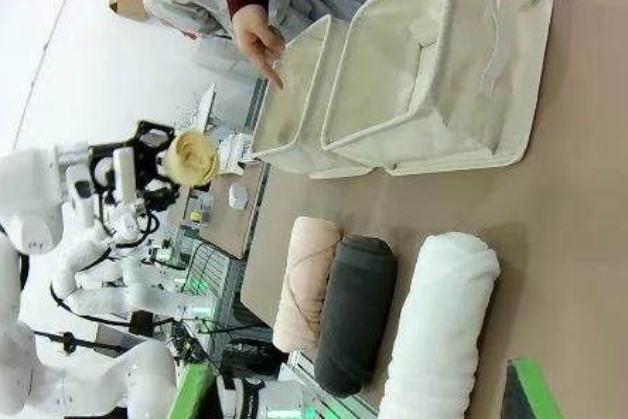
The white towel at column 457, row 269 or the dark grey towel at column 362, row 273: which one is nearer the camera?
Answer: The nearer one is the white towel.
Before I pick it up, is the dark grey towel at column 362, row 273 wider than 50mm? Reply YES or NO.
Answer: YES
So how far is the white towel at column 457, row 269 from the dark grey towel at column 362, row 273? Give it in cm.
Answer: About 18.5cm apart.
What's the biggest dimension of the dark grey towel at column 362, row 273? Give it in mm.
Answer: Around 209mm long.
